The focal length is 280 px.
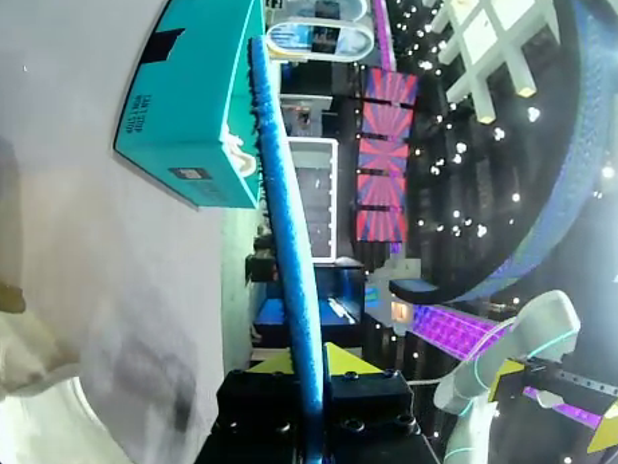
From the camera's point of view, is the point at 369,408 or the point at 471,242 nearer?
the point at 369,408

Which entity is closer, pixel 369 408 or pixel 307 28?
pixel 369 408

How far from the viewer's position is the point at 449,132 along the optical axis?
5.661 metres

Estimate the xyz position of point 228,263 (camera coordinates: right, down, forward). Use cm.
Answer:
(-107.0, 41.0, 365.1)

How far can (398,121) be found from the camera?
21.309 ft

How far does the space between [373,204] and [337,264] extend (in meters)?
1.722

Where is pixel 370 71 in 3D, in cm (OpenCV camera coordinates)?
(148.7, -407.1, 624.8)

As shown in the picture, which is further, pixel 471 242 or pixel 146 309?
pixel 471 242

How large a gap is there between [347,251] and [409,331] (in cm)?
259.7

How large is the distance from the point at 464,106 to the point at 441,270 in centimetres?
378.6

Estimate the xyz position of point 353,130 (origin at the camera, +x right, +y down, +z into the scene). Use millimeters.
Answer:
(1061, -2504, 6641)

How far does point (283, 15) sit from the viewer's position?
4.137m

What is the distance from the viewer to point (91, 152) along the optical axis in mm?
227

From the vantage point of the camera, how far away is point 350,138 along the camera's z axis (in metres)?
6.671

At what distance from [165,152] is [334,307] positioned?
6.804 metres

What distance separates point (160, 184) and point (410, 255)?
7.202 m

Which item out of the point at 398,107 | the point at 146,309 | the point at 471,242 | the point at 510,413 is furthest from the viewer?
the point at 398,107

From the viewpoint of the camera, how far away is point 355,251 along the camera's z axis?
695.5 centimetres

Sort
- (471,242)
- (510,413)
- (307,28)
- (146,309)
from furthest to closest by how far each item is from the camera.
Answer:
(471,242)
(307,28)
(510,413)
(146,309)

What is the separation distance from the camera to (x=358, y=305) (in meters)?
6.811

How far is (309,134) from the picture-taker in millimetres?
6872

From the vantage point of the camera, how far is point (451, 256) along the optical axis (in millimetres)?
5697

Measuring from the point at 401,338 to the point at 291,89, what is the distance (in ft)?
23.052
